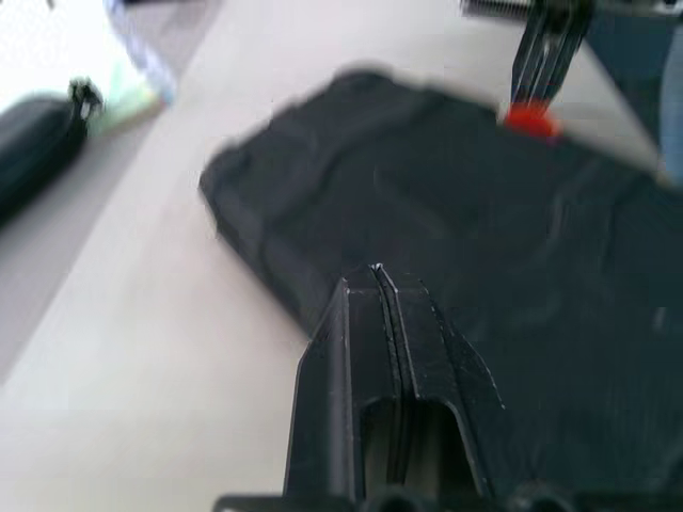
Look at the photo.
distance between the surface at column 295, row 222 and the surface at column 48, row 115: 0.301 metres
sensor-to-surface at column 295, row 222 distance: 0.193 metres
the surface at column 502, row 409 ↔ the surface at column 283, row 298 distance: 0.142 metres
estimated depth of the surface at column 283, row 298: 0.192 metres
